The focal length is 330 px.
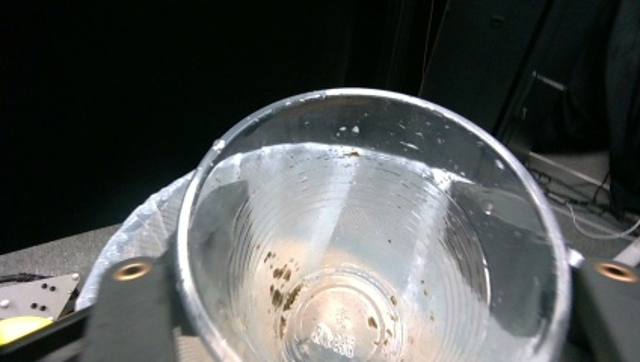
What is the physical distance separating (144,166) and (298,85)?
2.097ft

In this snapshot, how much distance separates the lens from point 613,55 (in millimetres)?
1558

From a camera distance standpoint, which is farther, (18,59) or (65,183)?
(65,183)

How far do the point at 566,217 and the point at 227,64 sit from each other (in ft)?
5.93

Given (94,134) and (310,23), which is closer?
(94,134)

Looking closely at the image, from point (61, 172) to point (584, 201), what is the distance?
2417mm

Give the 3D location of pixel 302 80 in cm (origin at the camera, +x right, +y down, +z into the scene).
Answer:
(-6.7, -39.8, 130.6)

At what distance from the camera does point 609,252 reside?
1496mm

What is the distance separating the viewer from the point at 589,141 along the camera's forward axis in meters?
1.81

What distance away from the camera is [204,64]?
1050 mm

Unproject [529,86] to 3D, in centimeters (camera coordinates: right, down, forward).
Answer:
(86.1, -38.6, 133.8)

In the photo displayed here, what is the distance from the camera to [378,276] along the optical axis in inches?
5.73

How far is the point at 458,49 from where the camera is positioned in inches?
53.40

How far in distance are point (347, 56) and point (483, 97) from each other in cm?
61.4

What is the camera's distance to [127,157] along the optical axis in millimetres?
1063

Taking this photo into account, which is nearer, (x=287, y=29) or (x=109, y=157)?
(x=109, y=157)

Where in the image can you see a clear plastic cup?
[369,249]

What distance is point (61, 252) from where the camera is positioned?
1094 millimetres
